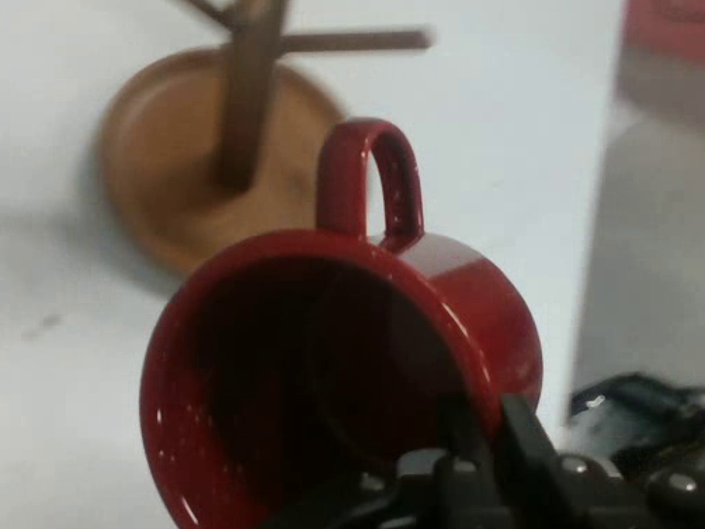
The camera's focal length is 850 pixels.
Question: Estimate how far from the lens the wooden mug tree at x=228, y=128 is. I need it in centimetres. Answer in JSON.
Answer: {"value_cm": 41.2}

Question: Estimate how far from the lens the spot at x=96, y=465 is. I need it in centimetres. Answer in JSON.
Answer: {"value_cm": 40.9}

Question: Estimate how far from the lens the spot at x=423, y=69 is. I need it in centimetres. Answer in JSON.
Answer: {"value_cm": 52.8}

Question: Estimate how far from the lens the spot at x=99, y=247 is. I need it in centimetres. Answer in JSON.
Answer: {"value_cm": 44.7}

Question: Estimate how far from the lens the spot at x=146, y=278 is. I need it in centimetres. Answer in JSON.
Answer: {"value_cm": 44.5}

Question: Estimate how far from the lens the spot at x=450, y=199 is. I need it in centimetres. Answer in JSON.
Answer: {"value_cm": 49.8}

